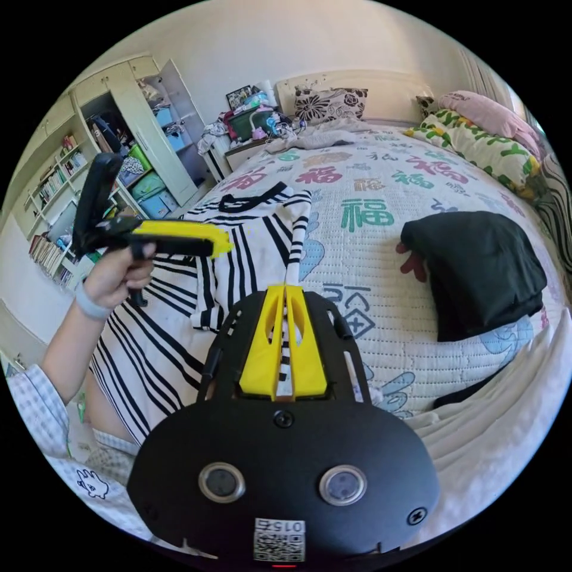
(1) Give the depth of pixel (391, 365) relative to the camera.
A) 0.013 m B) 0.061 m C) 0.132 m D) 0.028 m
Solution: C
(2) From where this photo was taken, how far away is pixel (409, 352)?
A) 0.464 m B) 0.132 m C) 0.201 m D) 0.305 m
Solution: B
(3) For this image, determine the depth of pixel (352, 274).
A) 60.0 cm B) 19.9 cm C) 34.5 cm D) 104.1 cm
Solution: B
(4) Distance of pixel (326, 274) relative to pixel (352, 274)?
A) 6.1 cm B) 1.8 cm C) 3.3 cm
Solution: C
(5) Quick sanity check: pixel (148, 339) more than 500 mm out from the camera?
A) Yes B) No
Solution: B
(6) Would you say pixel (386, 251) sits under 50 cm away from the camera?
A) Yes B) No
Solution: A
